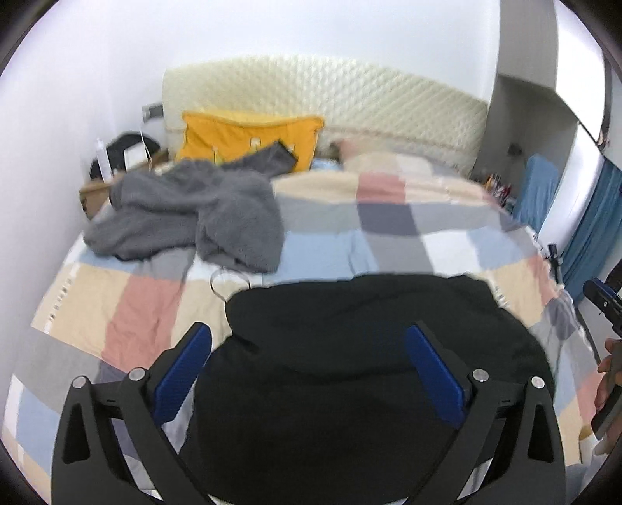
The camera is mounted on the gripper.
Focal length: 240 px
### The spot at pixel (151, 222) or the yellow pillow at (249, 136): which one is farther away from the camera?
yellow pillow at (249, 136)

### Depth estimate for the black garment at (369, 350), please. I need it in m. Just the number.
0.219

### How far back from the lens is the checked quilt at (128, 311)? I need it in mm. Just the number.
386

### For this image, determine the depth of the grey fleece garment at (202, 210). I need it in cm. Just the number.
53.4

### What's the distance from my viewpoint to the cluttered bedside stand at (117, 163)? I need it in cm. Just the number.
88.3

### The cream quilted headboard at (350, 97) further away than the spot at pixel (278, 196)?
yes

